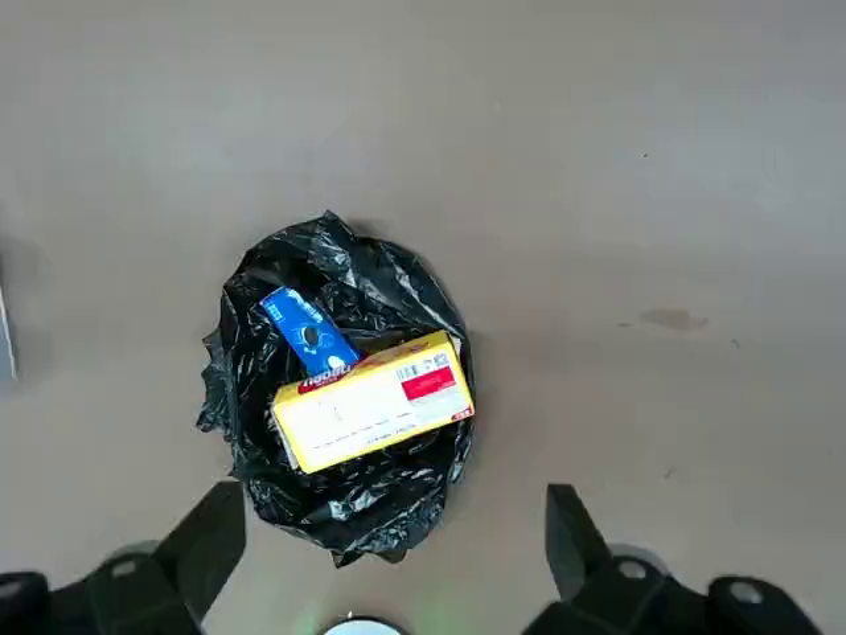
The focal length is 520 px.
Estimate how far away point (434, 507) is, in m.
0.59
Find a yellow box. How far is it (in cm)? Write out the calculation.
Position in the image: (339, 416)
Edge pixels: (283, 435), (461, 371)
Size in the image = sqrt((461 - 283)**2 + (435 - 371)**2) = 189 px
True size ~ 20.1 cm
Distance = focal length * true size / size in the image = 520 * 20.1 / 189 = 55.3 cm
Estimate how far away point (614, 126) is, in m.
0.56
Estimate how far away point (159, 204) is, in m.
0.59
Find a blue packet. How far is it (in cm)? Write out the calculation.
Position in the image: (309, 331)
Edge pixels: (274, 292), (336, 367)
Size in the image = sqrt((336 - 274)**2 + (367 - 292)**2) = 97 px
True size ~ 10.5 cm
Distance = focal length * true size / size in the image = 520 * 10.5 / 97 = 56.3 cm
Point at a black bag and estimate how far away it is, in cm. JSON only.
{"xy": [374, 503], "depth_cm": 60.9}
